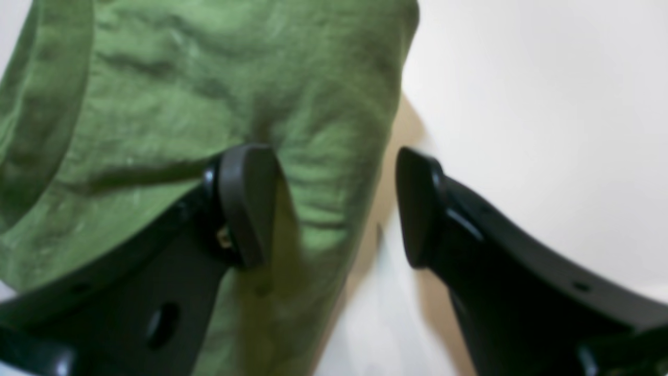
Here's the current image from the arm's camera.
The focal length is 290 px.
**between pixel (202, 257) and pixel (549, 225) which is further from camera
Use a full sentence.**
As for pixel (202, 257) and pixel (549, 225), the farther away is pixel (549, 225).

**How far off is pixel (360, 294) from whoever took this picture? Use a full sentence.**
Pixel (360, 294) sits 14.7cm from the camera.

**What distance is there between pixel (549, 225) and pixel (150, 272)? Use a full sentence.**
A straight line from pixel (549, 225) to pixel (150, 272) would be 17.1cm long.

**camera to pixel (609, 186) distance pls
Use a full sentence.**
The picture puts pixel (609, 186) at a depth of 14.5cm.

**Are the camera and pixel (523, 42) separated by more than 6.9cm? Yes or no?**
Yes.

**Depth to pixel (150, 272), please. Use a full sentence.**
The depth of pixel (150, 272) is 6.1cm.

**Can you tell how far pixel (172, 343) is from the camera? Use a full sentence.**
Relative to the camera, pixel (172, 343) sits at a depth of 6.8cm.

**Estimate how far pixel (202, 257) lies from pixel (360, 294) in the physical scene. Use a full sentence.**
The direct distance between pixel (360, 294) and pixel (202, 257) works out to 9.1cm.

